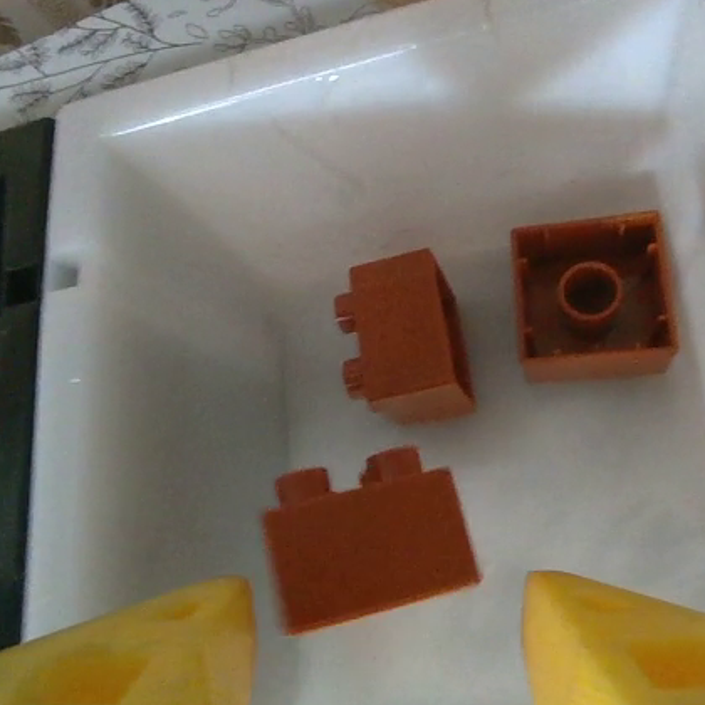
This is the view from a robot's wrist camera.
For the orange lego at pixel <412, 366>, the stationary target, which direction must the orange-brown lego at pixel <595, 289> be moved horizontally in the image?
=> left
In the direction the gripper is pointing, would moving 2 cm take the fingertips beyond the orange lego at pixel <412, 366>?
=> no
